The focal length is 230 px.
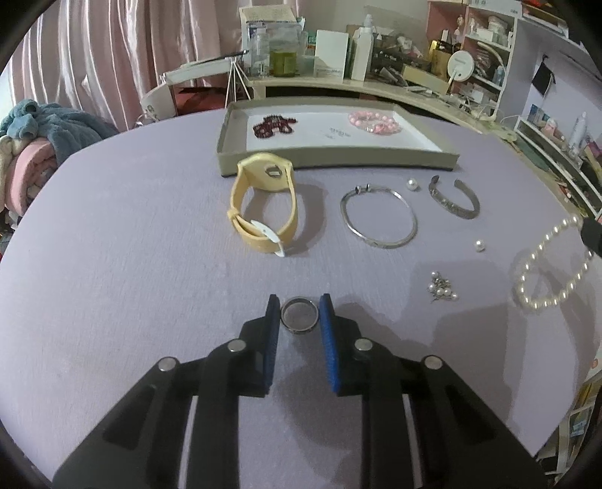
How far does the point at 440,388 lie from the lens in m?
0.053

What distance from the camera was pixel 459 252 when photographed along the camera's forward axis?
170mm

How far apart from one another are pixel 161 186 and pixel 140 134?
0.785 feet

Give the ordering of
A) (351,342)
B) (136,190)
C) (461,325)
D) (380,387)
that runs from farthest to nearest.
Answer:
1. (136,190)
2. (461,325)
3. (351,342)
4. (380,387)

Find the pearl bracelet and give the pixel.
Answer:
[553, 263]

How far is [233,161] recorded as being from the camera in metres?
0.205

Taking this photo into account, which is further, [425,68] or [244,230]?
[425,68]

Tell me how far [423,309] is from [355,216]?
9.4 cm

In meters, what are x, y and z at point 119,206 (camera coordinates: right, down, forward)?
(-0.197, -0.043, 0.194)

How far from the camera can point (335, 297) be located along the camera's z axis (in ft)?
0.470

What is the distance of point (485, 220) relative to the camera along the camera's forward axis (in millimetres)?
200

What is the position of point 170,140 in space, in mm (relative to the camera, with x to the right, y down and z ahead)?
(-199, -162, 288)

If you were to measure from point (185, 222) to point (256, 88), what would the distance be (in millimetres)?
598

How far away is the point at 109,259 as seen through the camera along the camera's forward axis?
0.151 metres

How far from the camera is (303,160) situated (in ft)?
0.716

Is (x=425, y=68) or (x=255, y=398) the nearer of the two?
(x=255, y=398)

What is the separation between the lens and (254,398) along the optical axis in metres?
0.102

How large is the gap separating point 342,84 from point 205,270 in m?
0.731
